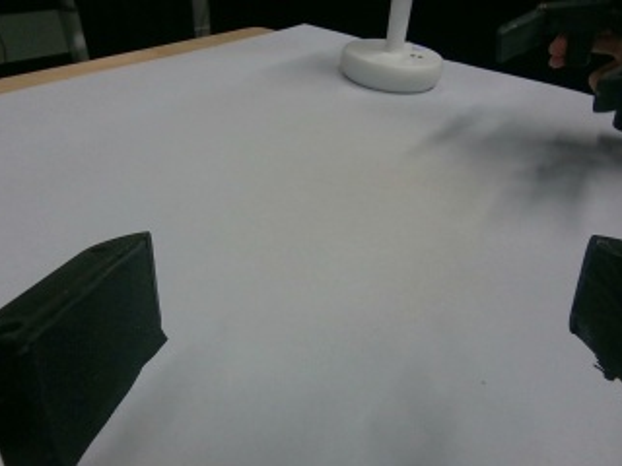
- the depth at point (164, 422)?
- It's 158 mm away.
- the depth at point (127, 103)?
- It's 385 mm away.
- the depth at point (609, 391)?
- It's 178 mm away.
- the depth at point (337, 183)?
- It's 300 mm away.
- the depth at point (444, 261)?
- It's 241 mm away.
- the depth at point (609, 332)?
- It's 77 mm away.
